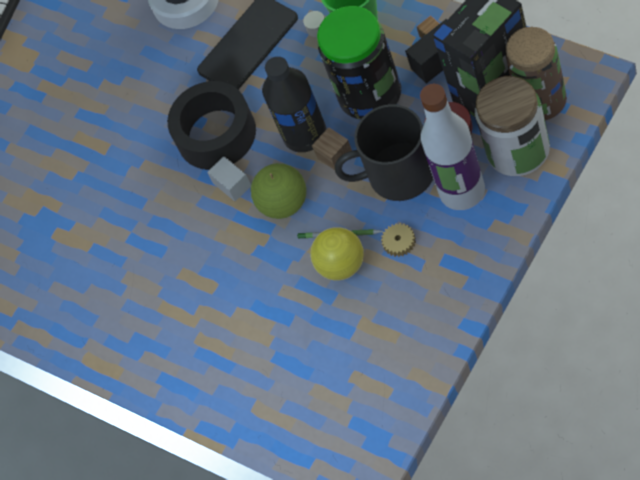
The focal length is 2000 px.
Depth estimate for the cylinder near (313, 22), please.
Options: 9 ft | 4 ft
9 ft
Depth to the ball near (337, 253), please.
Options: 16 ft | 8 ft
8 ft
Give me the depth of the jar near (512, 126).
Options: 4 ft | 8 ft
8 ft
